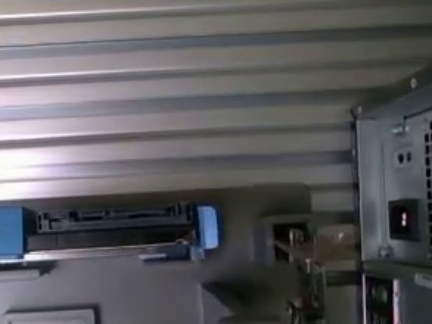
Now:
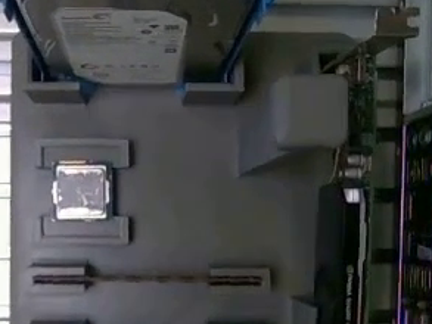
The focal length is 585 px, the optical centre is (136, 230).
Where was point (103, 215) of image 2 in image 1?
out of view
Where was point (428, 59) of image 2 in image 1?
[382, 208]
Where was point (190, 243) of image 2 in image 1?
out of view
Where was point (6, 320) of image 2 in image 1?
out of view
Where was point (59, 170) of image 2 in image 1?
out of view
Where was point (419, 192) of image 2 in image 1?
out of view
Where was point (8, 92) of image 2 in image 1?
out of view
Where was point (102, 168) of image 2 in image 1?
out of view
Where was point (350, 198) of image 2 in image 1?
out of view
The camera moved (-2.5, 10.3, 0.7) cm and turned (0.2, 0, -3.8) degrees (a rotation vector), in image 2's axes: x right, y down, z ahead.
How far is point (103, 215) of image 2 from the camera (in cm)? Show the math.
In image 1: out of view, so can't triangulate
Depth ≈ 35.3 cm
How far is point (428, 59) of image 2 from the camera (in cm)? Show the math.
In image 1: (382, 208)
Lens distortion: small
Corrected for the turn = (382, 208) rotated by (-0.2, 0, 3.8) degrees = (383, 226)
Parallax in y = 226 − 59 = 167 px
Pixels from centre = 226 − 230 = -4 px
Depth = (focal length × move down − pixels from centre × move ahead) / parallax = (585 × 10.3 − (-4) × 0.7) / 167 = (6025.5 − (-2.8)) / 167 = 6028.3 / 167 = 36.1 cm
